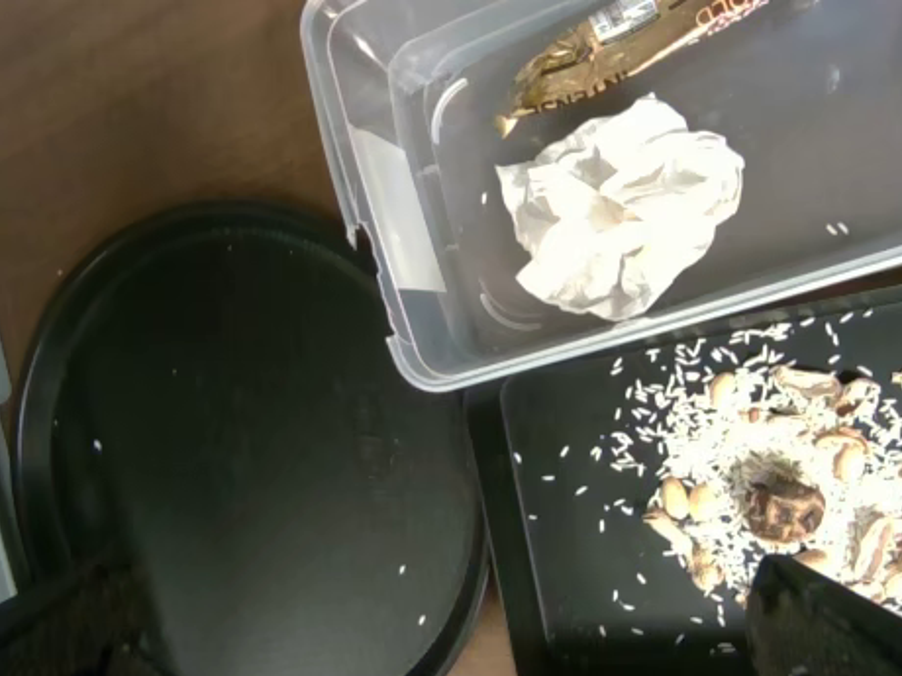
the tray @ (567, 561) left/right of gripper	right
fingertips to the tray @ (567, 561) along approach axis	8.0 inches
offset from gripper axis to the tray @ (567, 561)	2.7 inches right, then 7.3 inches down
